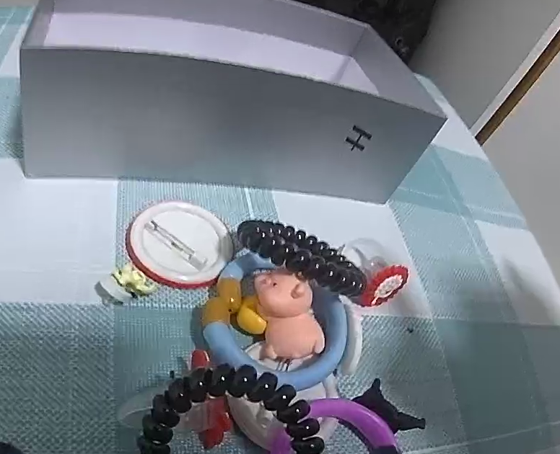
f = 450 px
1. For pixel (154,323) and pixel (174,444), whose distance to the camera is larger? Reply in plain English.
Of the two, pixel (154,323) and pixel (174,444), the farther is pixel (154,323).
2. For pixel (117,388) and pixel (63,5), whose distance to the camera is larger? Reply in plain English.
Of the two, pixel (117,388) and pixel (63,5), the farther is pixel (63,5).
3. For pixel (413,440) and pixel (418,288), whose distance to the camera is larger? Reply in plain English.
Of the two, pixel (413,440) and pixel (418,288), the farther is pixel (418,288).
